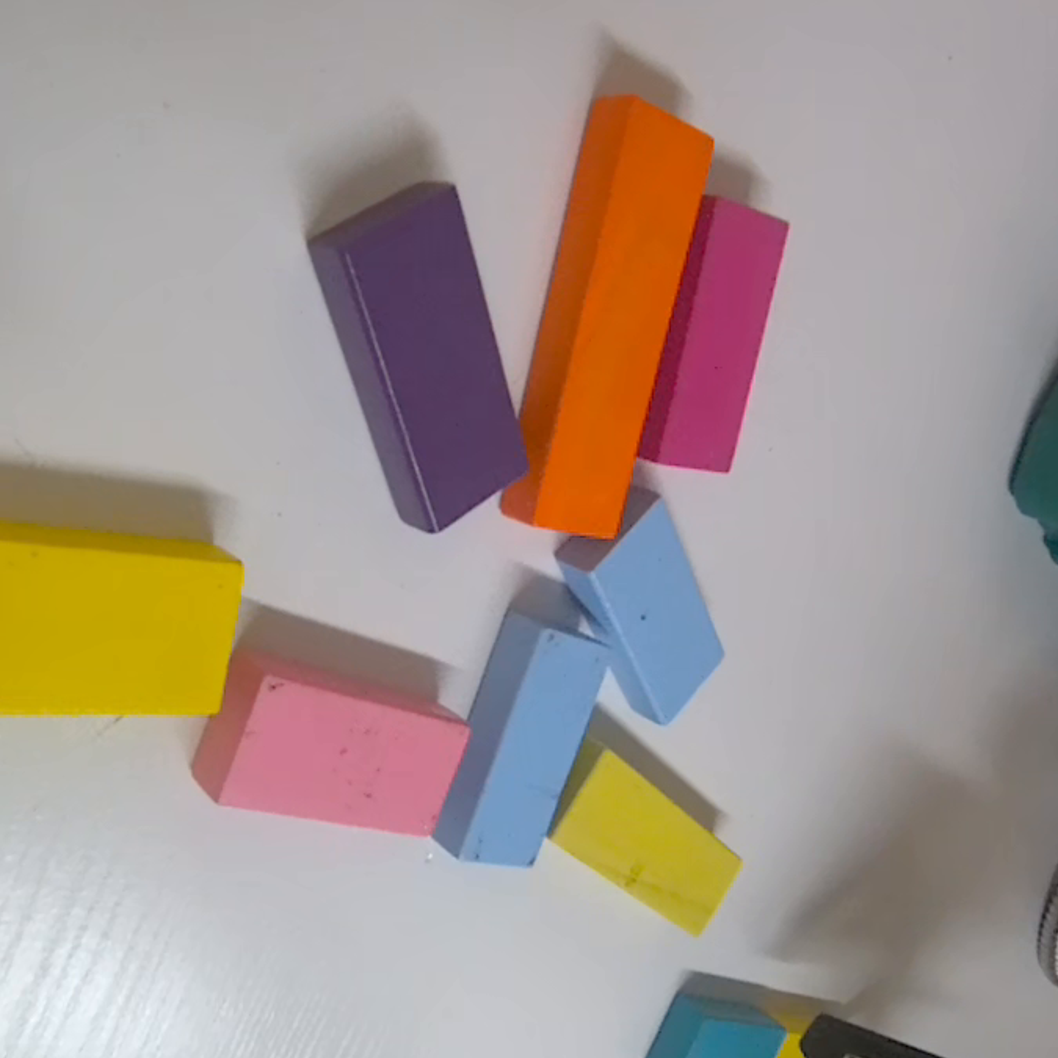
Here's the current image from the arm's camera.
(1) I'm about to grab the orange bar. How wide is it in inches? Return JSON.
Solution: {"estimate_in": 1.2}
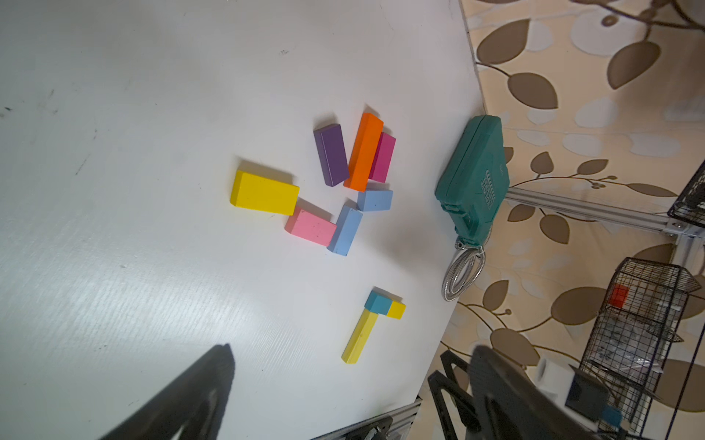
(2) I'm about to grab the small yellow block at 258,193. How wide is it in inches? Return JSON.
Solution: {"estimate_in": 1.1}
